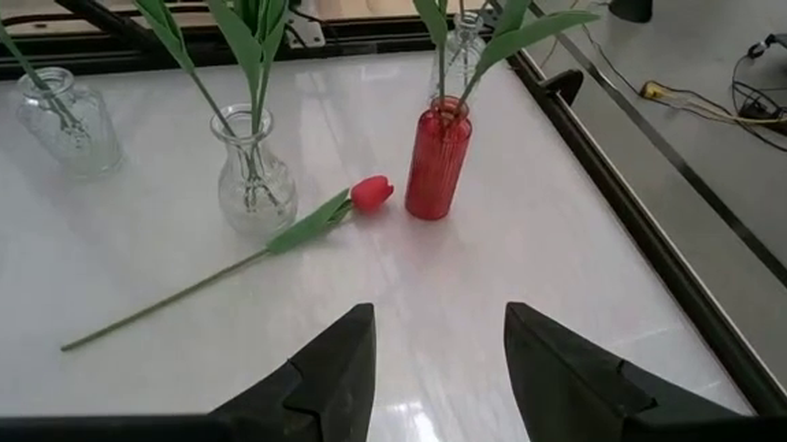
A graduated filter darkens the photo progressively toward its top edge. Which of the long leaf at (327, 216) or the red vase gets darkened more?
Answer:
the red vase
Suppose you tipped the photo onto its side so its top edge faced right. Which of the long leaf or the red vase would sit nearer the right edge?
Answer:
the red vase
